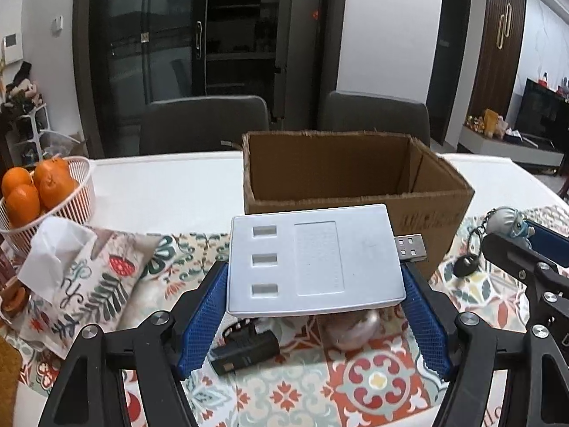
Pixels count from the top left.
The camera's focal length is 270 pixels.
Turn this picture upside down. Is the patterned tissue pouch then on the right or left of the white rectangular charger?
right
For a vector drawn from the patterned tissue pouch to the white rectangular charger in image coordinates, does its horizontal component point right or left?
right
If the camera moved only as far as the patterned tissue pouch is away, would it still fall short of the white rectangular charger?
no
To focus on the white rectangular charger instead of the patterned tissue pouch, should a photographer set the lens farther or nearer?
nearer
